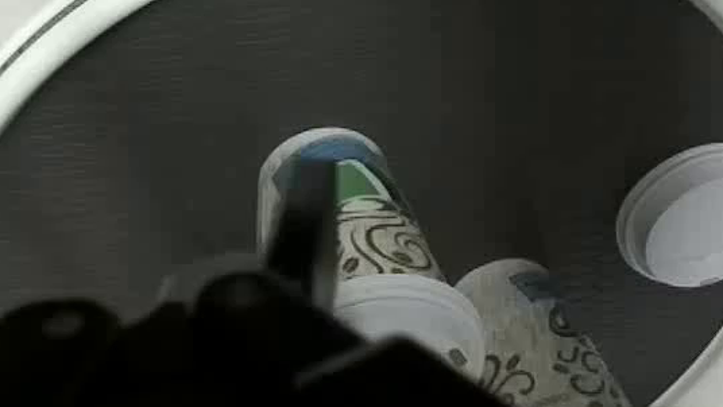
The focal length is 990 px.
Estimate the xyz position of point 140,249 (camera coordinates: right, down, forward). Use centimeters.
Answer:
(-10.0, 2.0, 46.5)

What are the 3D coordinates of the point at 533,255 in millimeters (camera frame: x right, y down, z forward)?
(90, 27, 516)

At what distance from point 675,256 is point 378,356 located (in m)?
0.45

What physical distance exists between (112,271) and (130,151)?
0.235ft

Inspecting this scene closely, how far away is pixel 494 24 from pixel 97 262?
0.687 feet

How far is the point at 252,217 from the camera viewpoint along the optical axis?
0.46 m

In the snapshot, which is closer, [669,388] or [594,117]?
[594,117]

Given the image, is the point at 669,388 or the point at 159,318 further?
the point at 669,388

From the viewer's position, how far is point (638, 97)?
460mm

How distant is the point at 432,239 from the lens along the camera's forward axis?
495mm

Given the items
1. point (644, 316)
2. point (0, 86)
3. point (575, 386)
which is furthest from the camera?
point (644, 316)

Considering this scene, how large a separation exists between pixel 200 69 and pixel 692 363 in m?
0.37

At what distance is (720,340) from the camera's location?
59.4 cm

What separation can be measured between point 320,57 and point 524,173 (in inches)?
4.98

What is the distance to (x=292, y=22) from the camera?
39.7 cm

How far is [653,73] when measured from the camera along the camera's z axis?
45.2 centimetres

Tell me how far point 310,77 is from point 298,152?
0.117ft

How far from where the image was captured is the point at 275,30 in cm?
39.8

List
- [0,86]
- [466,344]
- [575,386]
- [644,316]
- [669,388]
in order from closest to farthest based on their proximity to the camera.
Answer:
[466,344], [0,86], [575,386], [644,316], [669,388]

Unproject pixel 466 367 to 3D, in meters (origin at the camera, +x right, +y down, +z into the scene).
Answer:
(0.038, 0.058, 0.359)

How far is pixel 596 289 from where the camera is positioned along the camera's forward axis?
54.2 centimetres

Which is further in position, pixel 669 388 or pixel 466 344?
pixel 669 388

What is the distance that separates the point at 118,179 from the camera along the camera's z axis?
434mm
